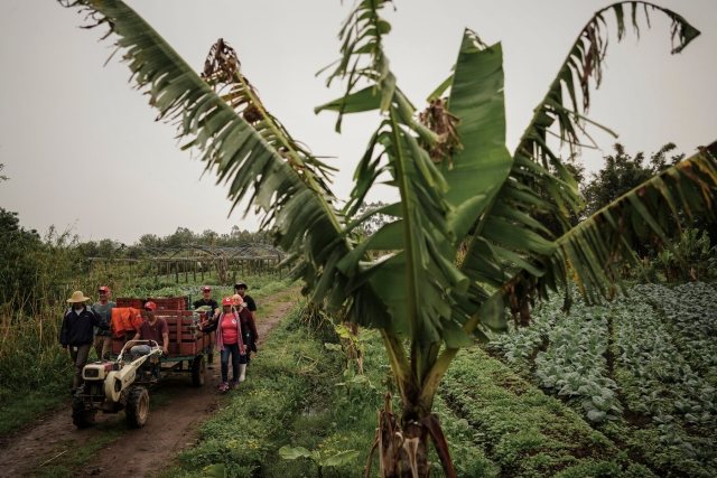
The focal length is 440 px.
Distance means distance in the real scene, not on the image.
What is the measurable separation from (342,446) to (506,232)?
4.76 metres

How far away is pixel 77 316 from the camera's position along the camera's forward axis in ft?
28.0

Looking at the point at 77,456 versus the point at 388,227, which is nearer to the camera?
the point at 388,227

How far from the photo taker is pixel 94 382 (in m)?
7.19

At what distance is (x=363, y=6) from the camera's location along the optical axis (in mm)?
2479

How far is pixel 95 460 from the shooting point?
630 cm

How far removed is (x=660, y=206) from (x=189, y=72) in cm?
336

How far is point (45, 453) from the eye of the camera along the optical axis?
6.51 metres

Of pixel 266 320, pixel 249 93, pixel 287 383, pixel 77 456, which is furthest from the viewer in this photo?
pixel 266 320

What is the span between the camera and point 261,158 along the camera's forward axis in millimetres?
3125

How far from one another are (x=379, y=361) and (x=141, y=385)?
17.5 feet

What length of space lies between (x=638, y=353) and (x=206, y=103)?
37.9ft

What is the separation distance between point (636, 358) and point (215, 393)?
9.42 meters

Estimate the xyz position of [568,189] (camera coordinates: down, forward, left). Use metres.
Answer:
(-0.38, 3.45, -1.64)

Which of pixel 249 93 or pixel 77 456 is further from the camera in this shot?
pixel 77 456

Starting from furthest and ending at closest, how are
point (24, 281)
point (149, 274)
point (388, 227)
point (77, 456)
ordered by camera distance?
1. point (149, 274)
2. point (24, 281)
3. point (77, 456)
4. point (388, 227)

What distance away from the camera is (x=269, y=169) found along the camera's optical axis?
10.3 feet

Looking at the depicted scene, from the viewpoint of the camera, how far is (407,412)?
10.3ft

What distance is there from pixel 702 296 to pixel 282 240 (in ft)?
68.9

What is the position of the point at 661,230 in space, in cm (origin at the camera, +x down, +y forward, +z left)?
(-6, 291, -200)

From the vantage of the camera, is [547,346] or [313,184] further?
[547,346]

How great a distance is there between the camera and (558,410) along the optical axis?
25.3ft

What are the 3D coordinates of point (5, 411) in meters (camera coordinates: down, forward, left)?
(3.08, 7.89, 6.30)
